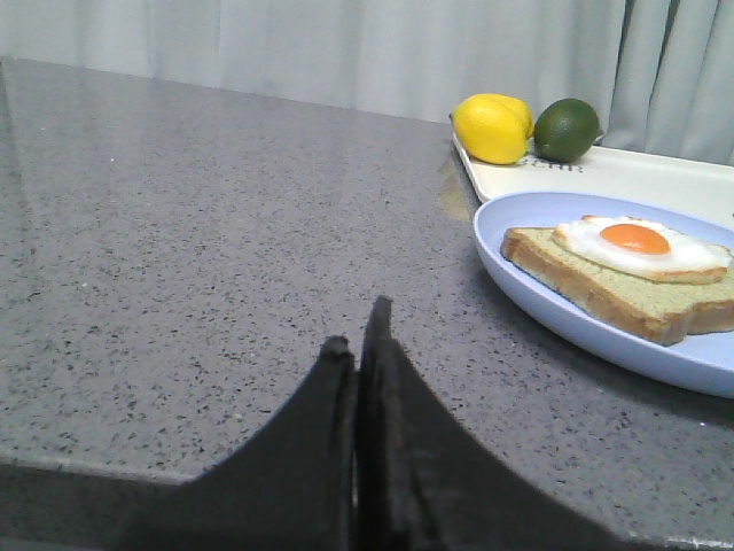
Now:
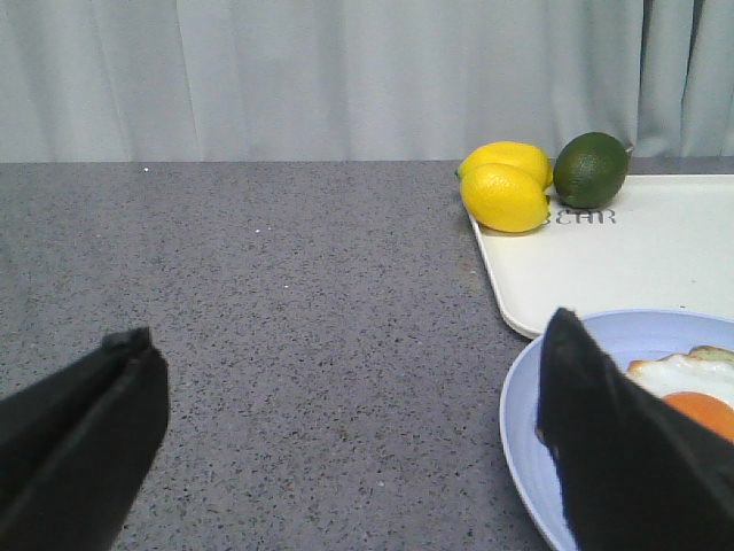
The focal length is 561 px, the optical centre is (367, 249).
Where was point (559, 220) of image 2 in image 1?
[534, 165]
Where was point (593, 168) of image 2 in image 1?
[568, 122]
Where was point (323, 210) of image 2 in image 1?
[328, 131]
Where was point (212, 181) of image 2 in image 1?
[227, 102]
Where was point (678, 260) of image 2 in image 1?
[632, 197]
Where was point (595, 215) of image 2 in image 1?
[566, 166]
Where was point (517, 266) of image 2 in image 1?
[495, 182]
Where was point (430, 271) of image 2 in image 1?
[420, 174]
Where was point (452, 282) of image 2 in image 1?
[438, 181]
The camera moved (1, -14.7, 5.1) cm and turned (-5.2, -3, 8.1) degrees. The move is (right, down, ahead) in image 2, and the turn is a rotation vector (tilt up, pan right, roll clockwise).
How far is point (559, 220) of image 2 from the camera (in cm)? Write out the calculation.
Same point in image 1: (534, 165)
Lens distortion: small
Without the rotation = (534, 165) rotated by (5.2, 3, -8.1) degrees = (552, 84)
Shift in y = 84 − 220 = -136 px
Pixels from centre = 84 − 249 = -165 px
Depth = (focal length × move down − pixels from centre × move ahead) / shift = (561 × (-14.7) − (-165) × 5.1) / (-136) = (-8246.7 − (-841.5)) / (-136) = -7405.2 / (-136) = 54.4 cm
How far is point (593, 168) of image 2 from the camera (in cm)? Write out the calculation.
Same point in image 1: (568, 122)
Lens distortion: small
Without the rotation = (568, 122) rotated by (5.2, 3, -8.1) degrees = (583, 33)
Shift in y = 33 − 168 = -135 px
Pixels from centre = 33 − 249 = -216 px
Depth = (focal length × move down − pixels from centre × move ahead) / shift = (561 × (-14.7) − (-216) × 5.1) / (-135) = (-8246.7 − (-1101.6)) / (-135) = -7145.1 / (-135) = 52.9 cm
